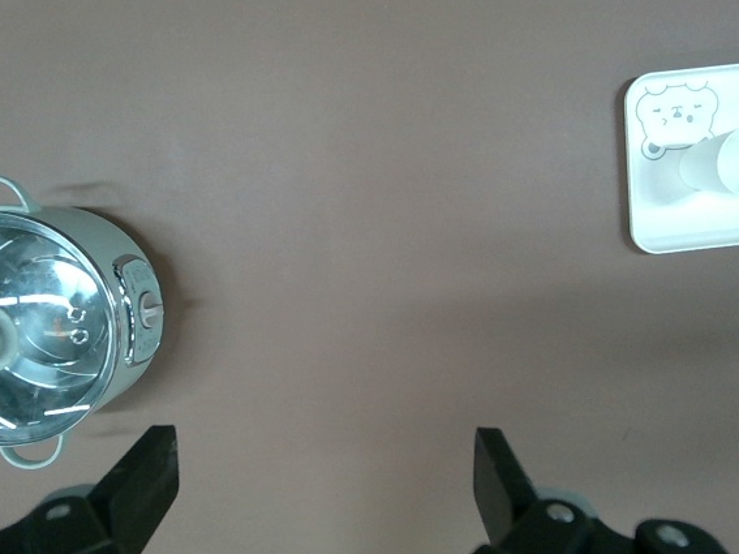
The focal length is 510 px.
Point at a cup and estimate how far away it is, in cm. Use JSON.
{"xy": [727, 163], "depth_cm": 56.5}
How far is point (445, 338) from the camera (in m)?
0.65
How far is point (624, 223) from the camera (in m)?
0.64
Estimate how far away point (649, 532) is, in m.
0.10
